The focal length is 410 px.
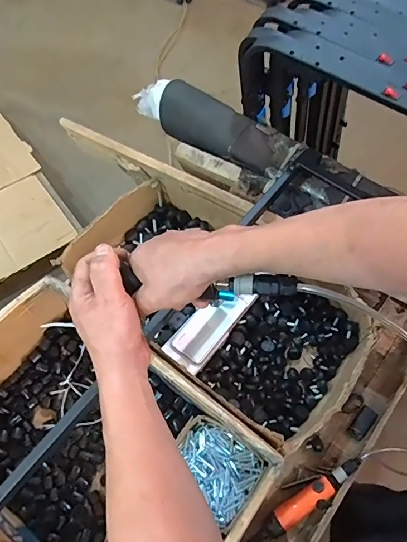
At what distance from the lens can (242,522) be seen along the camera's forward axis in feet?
1.80

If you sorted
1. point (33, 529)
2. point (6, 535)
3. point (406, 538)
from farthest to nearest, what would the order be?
point (33, 529) → point (6, 535) → point (406, 538)

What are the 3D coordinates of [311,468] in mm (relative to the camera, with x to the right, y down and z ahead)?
(213, 388, 763)

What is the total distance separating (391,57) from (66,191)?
60.89 inches

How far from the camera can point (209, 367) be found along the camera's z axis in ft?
2.53

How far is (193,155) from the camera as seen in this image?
967 mm

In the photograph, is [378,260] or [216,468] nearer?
[378,260]

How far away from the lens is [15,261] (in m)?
1.66

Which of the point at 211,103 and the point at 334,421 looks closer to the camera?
the point at 334,421

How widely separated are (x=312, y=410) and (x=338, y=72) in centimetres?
60.2

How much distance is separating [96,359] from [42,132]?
1.91 meters

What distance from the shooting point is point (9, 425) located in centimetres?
75.5

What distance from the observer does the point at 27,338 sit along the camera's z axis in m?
0.81

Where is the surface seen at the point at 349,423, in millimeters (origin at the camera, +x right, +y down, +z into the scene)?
(298, 312, 794)

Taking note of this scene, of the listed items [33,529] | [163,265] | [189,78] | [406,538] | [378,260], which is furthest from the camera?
[189,78]

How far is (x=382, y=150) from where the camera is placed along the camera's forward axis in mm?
1367

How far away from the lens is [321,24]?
2.574 feet

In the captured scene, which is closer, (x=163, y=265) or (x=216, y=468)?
(x=163, y=265)

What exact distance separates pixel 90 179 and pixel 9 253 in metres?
0.50

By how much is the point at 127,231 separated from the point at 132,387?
581 millimetres

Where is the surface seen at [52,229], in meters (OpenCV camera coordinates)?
(-0.606, -0.161, 1.721)

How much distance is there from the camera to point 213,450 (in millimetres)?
686

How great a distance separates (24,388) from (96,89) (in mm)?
2052
